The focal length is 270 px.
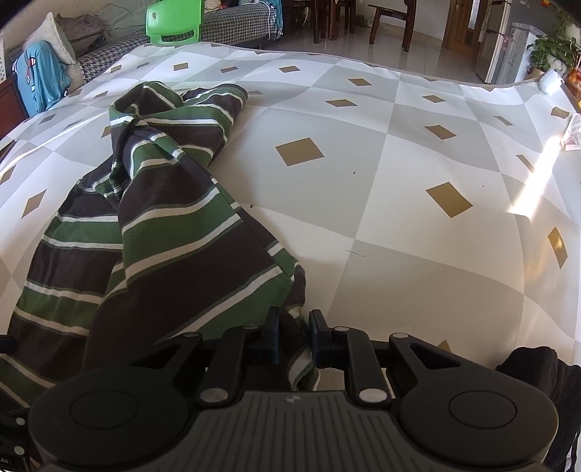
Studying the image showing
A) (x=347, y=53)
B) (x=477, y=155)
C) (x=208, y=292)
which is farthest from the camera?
(x=347, y=53)

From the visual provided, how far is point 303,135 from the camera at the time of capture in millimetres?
304

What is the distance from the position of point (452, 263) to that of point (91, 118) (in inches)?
24.96

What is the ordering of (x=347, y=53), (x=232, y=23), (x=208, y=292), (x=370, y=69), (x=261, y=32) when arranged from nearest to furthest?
1. (x=208, y=292)
2. (x=370, y=69)
3. (x=232, y=23)
4. (x=261, y=32)
5. (x=347, y=53)

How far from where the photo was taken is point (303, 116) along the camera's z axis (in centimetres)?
33.5

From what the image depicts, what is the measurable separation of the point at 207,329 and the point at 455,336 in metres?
0.169

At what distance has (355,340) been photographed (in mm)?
89

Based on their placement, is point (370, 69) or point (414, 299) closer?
point (414, 299)

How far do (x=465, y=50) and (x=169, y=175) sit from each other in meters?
4.595

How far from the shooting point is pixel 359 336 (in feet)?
0.305

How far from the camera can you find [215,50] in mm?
668

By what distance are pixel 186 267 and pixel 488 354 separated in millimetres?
227

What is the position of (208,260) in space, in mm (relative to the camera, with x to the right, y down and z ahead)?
(-59, 5, 185)

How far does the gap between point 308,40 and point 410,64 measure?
0.888m

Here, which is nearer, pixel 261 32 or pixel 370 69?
pixel 370 69

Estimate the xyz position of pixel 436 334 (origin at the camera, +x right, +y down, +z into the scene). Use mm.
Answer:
(100, 57, 163)

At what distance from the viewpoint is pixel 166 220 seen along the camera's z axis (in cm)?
18.1

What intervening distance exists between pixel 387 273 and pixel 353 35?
3.080 meters

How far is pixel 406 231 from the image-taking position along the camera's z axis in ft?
0.722

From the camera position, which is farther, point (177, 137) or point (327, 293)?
point (177, 137)

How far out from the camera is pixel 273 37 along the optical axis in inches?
60.38

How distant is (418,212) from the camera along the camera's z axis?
0.234 m

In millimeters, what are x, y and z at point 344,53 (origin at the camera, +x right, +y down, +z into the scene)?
(401, -1541, 1649)
